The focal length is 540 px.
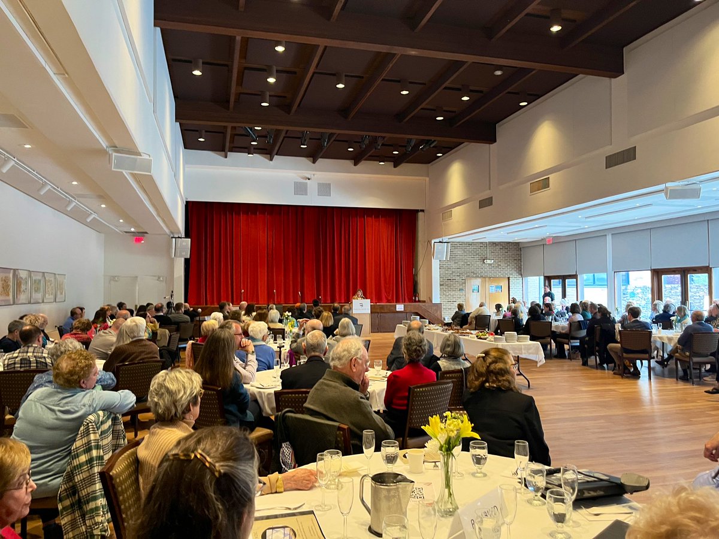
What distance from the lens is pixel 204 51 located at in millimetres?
9117

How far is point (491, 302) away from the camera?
21.2m

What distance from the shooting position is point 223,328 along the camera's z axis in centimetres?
409

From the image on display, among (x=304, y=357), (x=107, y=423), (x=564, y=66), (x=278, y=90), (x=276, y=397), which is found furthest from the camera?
(x=278, y=90)

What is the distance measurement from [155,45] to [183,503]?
811cm

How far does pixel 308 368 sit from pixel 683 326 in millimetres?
8935

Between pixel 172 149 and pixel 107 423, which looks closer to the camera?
pixel 107 423

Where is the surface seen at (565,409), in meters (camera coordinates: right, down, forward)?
(2.74, 1.87, 7.18)

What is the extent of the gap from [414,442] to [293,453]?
1849 millimetres

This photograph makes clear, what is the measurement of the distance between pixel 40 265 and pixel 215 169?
6.25 m

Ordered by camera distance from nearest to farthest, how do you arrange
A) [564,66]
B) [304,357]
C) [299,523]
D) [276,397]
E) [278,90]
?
1. [299,523]
2. [276,397]
3. [304,357]
4. [564,66]
5. [278,90]

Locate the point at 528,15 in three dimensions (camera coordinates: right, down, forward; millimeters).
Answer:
(2479, -3738, 7914)

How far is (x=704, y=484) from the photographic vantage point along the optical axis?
8.86 ft

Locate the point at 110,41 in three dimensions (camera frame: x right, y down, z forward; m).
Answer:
(-2.11, -1.93, 4.56)

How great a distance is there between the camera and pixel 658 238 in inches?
596

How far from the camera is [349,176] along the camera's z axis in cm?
1792

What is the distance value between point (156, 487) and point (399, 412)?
3.41 m

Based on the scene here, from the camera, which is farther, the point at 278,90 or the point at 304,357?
the point at 278,90

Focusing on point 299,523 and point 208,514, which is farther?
point 299,523

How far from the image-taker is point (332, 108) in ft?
40.7

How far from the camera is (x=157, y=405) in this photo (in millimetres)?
2480

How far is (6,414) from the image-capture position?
543 centimetres

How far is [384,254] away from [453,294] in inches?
140
